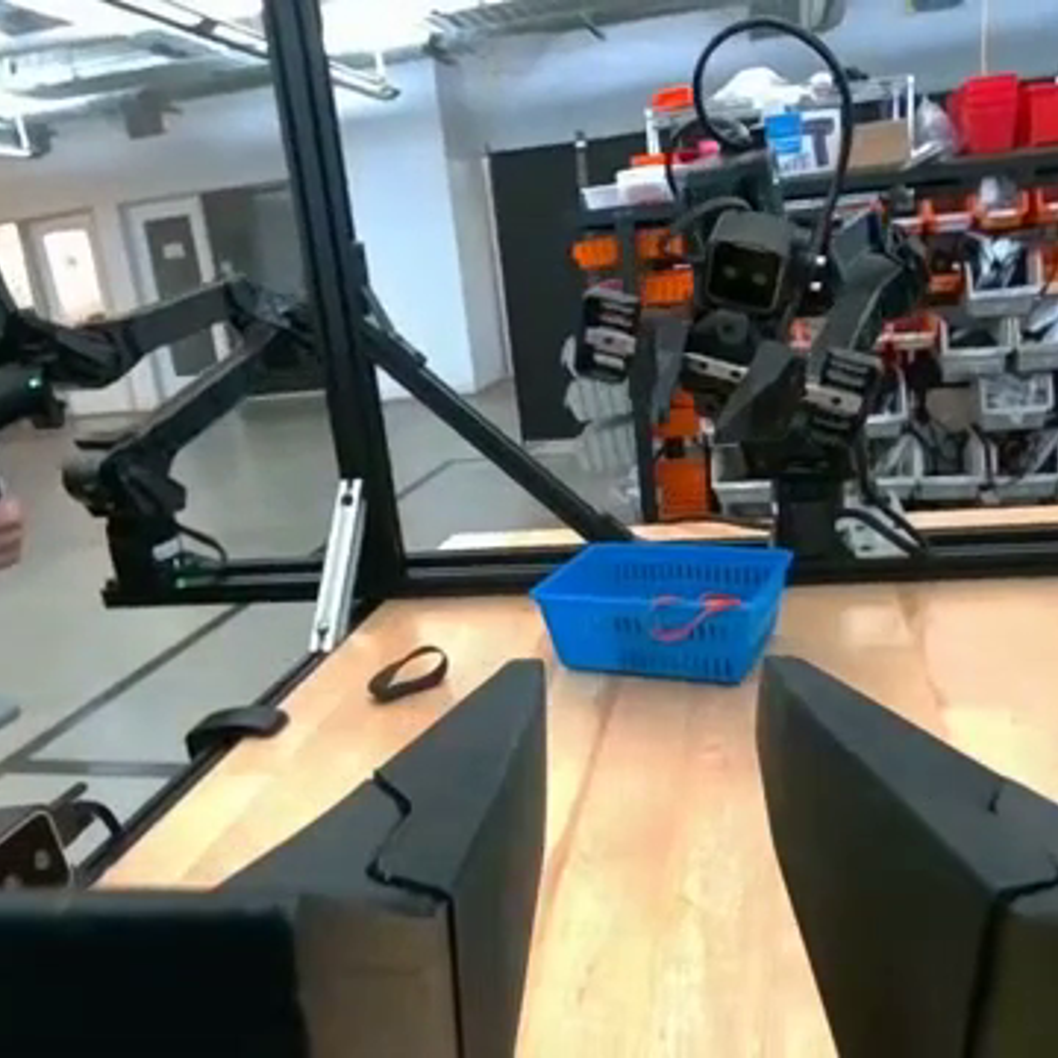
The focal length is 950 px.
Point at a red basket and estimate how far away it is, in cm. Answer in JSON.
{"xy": [985, 104], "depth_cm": 205.5}
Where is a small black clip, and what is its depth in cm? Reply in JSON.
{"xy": [386, 689], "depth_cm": 63.6}
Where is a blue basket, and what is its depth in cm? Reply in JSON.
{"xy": [621, 642], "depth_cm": 61.5}
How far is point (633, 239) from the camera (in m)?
2.539
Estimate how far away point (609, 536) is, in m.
0.772
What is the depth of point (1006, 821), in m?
0.066
